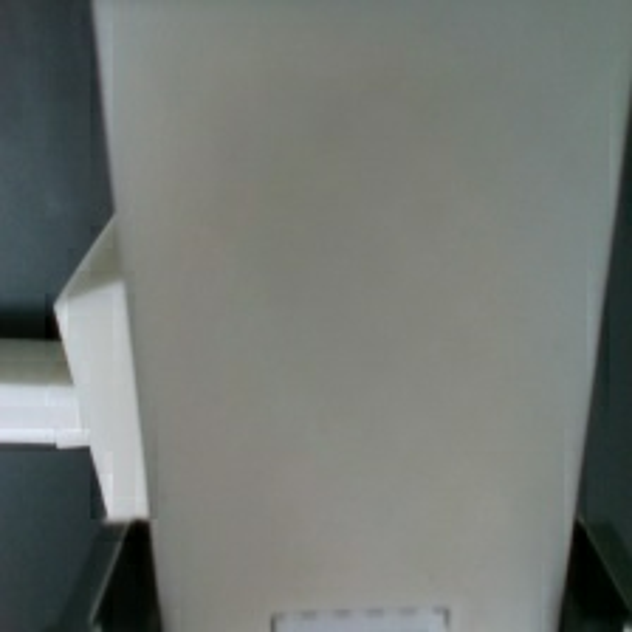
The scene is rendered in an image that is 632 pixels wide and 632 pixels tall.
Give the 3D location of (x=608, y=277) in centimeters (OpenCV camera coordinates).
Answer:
(16.7, -1.1, 26.0)

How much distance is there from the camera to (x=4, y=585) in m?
0.29

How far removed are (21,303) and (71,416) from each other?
53 millimetres

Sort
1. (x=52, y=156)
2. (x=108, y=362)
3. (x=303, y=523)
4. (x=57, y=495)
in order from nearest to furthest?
1. (x=303, y=523)
2. (x=108, y=362)
3. (x=52, y=156)
4. (x=57, y=495)

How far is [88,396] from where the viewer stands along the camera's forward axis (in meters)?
0.12

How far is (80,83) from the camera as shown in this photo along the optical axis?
227 millimetres

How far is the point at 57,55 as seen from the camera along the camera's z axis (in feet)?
0.73

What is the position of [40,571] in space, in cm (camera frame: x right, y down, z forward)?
(-18.4, 9.6, 29.3)

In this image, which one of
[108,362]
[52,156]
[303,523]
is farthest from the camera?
[52,156]

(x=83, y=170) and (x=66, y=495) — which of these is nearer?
(x=83, y=170)

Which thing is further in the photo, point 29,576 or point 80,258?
point 29,576

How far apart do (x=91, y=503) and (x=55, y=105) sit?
0.454 ft

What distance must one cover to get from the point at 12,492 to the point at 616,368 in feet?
1.24

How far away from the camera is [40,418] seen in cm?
23.6

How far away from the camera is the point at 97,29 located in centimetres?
22.2

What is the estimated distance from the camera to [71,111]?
23.0 centimetres

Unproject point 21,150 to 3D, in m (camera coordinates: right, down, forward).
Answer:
(-0.157, -0.047, 0.234)

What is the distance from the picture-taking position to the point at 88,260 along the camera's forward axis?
123 millimetres

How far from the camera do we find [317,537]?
0.08m

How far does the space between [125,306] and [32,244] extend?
0.17 meters

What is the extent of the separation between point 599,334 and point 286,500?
25.5cm

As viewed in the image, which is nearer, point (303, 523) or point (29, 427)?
point (303, 523)

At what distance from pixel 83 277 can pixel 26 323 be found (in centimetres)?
17.4
